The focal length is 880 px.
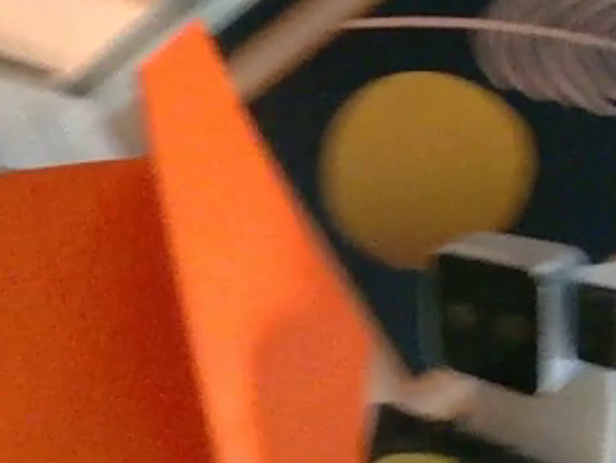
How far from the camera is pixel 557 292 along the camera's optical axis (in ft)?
0.833

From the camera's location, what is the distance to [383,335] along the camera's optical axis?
0.798 meters

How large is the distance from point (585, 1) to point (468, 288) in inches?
22.01

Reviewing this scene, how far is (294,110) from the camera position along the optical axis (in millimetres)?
835

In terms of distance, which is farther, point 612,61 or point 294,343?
point 612,61

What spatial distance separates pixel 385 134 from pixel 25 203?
617 mm

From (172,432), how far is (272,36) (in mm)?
679

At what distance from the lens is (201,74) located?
0.609 feet

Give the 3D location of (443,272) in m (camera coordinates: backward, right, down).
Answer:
(-0.275, 0.042, 0.013)

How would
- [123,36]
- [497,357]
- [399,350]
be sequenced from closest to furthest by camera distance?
[497,357]
[399,350]
[123,36]

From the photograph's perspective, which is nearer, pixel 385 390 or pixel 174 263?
pixel 174 263

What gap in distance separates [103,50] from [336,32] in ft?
0.754

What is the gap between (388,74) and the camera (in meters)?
0.808

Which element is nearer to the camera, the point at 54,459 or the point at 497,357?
the point at 54,459

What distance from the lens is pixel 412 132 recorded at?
80.0cm

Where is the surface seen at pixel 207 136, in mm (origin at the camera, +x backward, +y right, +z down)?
(-187, -21, -20)

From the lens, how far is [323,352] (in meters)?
0.212

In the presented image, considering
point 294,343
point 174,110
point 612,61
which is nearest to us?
point 174,110

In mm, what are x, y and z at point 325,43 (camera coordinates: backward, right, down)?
(-827, 16, -177)

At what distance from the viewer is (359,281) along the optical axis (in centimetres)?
80.8

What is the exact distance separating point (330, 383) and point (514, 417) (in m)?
0.089

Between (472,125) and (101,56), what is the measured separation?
367 millimetres

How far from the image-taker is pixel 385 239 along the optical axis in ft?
2.633
